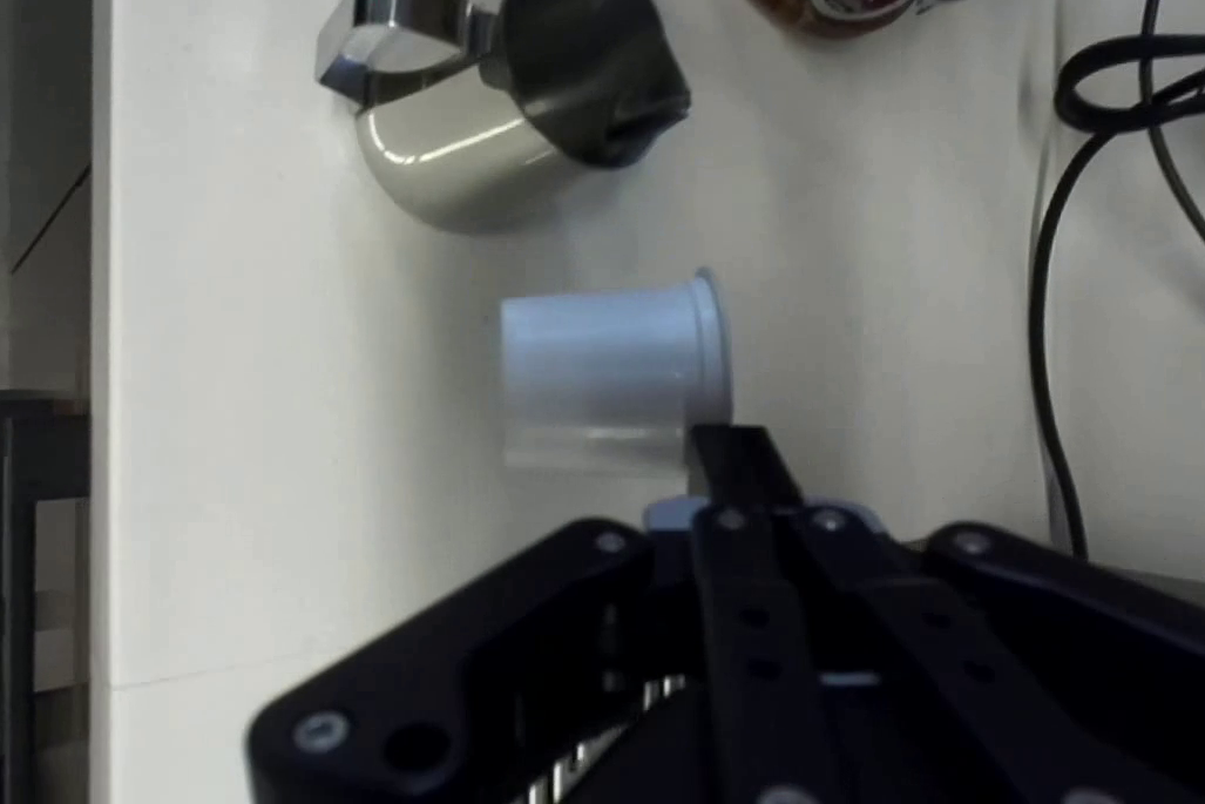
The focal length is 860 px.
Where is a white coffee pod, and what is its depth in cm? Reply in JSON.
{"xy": [611, 357], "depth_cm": 17.4}
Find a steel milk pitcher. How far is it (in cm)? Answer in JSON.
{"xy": [480, 159], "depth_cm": 26.2}
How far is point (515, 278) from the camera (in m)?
0.347
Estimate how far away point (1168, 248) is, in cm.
56.7
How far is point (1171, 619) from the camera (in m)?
0.104
